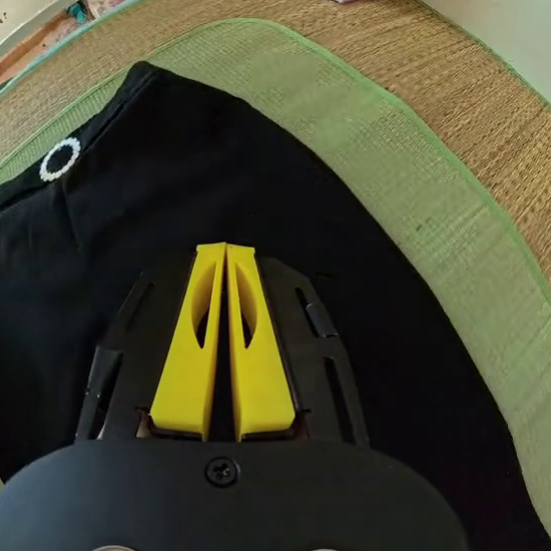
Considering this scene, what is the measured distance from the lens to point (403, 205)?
278mm

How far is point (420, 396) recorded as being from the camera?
230 mm

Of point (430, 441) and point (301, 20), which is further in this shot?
point (301, 20)

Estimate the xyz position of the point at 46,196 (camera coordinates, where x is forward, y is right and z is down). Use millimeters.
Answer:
(269, -286, -98)

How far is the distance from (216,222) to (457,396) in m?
0.28

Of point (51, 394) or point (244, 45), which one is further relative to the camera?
point (244, 45)

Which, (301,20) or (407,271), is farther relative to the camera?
(301,20)

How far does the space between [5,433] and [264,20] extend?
71.5 centimetres

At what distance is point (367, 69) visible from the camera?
32.4 cm

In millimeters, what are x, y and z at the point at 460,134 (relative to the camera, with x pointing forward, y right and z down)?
(297, 244, -171)

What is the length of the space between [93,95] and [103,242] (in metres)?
0.29

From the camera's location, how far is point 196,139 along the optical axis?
279 millimetres

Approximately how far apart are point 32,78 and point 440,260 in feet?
2.65

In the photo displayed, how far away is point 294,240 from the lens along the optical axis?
10.06 inches

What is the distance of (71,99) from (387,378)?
1.941 feet

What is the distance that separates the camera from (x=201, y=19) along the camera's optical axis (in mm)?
372

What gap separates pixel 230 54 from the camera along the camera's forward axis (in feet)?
1.12

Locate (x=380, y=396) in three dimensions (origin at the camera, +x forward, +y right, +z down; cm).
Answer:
(23.0, 9.4, 10.4)

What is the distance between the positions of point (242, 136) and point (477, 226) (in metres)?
0.28

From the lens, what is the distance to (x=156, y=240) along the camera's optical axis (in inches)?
9.98

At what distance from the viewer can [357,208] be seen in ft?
0.88
